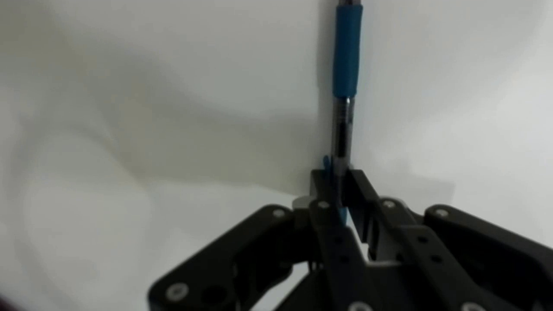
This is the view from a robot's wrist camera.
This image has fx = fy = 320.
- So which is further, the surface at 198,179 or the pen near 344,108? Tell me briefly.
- Looks like the surface at 198,179.
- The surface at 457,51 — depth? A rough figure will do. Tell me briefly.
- The surface at 457,51 sits about 149 millimeters away.
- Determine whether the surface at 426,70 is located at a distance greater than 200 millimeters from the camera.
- no
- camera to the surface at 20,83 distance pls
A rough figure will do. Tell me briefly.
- Estimated at 155 millimeters.
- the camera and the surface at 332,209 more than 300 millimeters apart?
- no
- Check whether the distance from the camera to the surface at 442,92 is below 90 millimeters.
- no
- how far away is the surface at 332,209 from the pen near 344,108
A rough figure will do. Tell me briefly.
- Approximately 50 millimeters.
